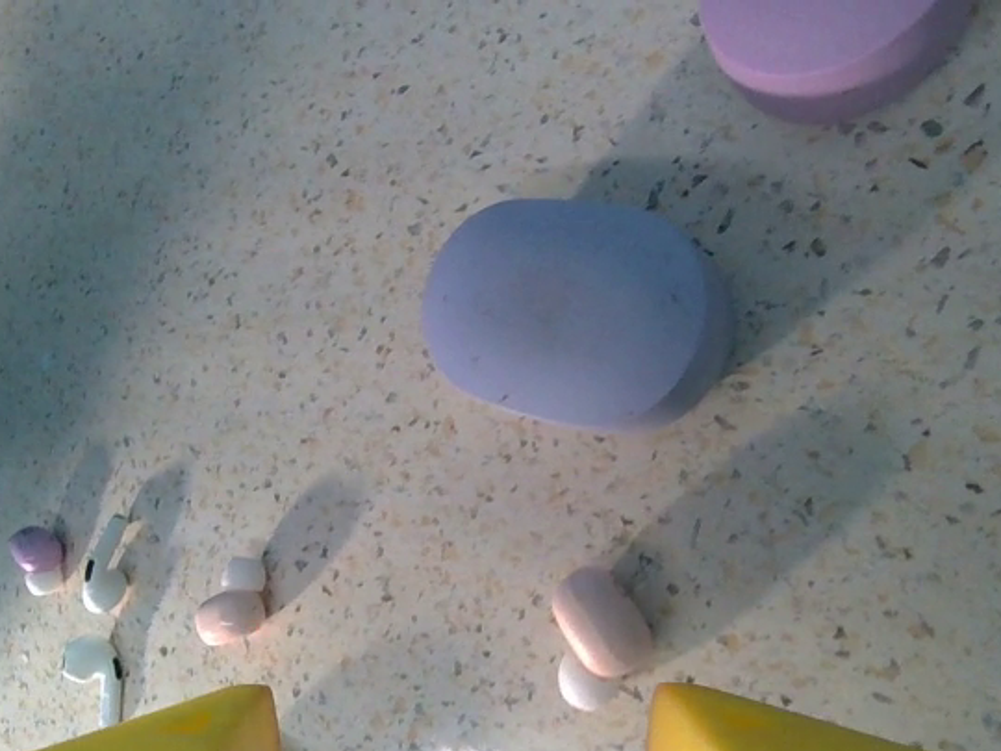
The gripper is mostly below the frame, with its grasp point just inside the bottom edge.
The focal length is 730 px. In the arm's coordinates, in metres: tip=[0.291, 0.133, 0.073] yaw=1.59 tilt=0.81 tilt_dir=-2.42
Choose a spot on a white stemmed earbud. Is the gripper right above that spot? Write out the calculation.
White stemmed earbud: pixel (88, 659)
Spot straight below the gripper: (613, 667)
Offset right in the image ≈ -0.189 m
Offset up in the image ≈ -0.014 m
Image right, in the arm's axes = (cos(yaw), sin(yaw)) = (cos(1.59), sin(1.59)) = (-0.019, 1.000)
Image up, in the arm's axes = (-sin(yaw), cos(yaw)) = (-1.000, -0.019)
Move = offset right · image right + offset up · image up = -0.189 · (-0.019, 1.000) + (-0.014) · (-1.000, -0.019) = (0.018, -0.189) m
Goal = tip + move = (0.291, 0.133) + (0.018, -0.189) = (0.309, -0.056) m
Distance to move = √(0.018² + (-0.189)²) = 0.190 m
Lined up (within 0.02 m)? 0.190 ≥ 0.02, so no
